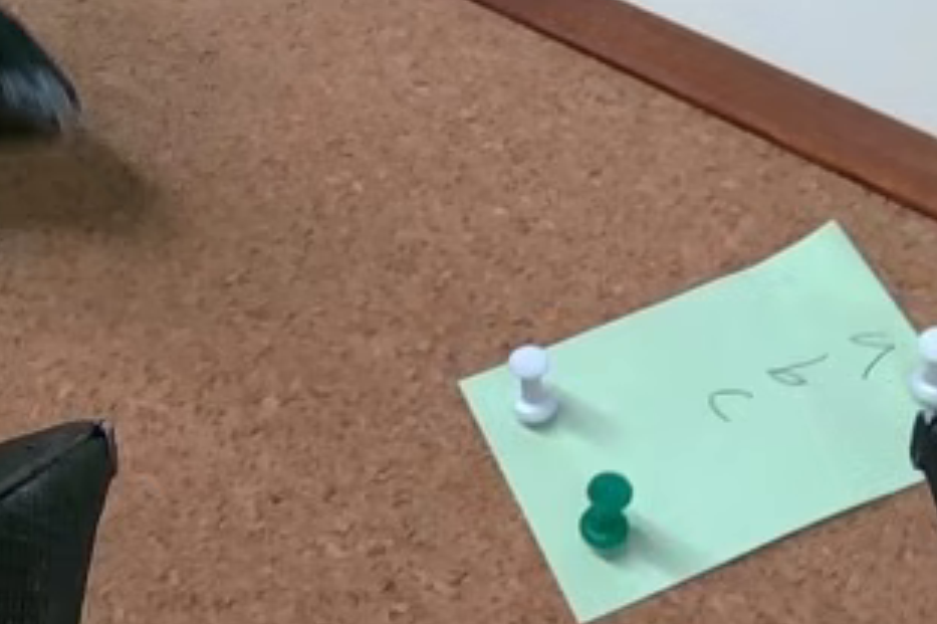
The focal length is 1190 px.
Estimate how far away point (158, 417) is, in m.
0.212
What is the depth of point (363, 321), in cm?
22.1
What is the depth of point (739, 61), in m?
0.250
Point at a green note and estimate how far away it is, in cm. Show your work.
Location: (727, 420)
Endpoints: (517, 506), (913, 335)
Size in the image = √((913 - 517)² + (506 - 335)²) = 431 px
Actual size ≈ 7.7 cm
Depth = focal length · actual size / size in the image = 1190 · 7.7 / 431 = 21.3 cm
